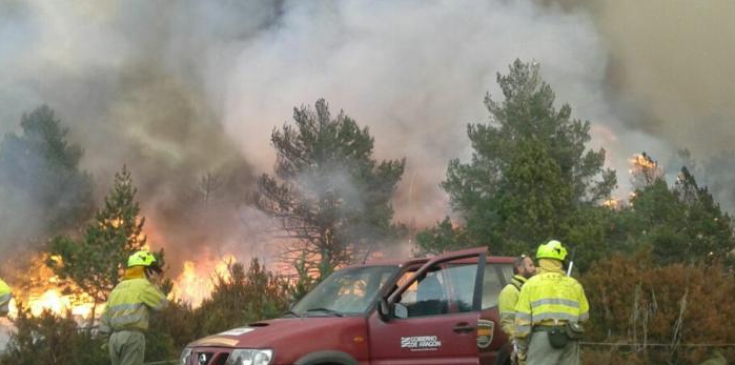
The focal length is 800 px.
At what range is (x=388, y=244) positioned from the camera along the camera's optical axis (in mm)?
34859

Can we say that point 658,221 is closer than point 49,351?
No

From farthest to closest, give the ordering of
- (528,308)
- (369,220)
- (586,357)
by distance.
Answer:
(369,220)
(586,357)
(528,308)

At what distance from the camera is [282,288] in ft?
50.8

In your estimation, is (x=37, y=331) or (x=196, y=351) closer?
(x=196, y=351)

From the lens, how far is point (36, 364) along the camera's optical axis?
517 inches

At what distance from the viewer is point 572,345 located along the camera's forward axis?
6.71m

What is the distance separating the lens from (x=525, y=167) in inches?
904

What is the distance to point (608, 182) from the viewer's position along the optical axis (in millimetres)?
34479

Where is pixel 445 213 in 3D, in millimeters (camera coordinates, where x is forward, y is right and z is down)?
(38465, 3684, 1454)

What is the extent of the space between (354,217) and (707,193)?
14260 mm

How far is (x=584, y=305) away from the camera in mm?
6755

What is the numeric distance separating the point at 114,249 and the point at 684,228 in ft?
67.8

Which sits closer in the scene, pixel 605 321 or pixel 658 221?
pixel 605 321

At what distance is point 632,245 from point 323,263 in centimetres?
1744

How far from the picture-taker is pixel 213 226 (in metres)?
57.8

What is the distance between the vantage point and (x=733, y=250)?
31.3 m

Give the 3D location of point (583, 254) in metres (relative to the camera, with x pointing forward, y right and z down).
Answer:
(21.10, 5.56, 1.85)

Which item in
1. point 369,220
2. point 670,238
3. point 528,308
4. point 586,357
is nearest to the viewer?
point 528,308

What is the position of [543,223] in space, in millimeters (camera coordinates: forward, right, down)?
(22459, 4830, 1134)

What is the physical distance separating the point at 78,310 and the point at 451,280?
101 feet

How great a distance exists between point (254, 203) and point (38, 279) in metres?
13.7

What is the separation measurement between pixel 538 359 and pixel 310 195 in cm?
2923
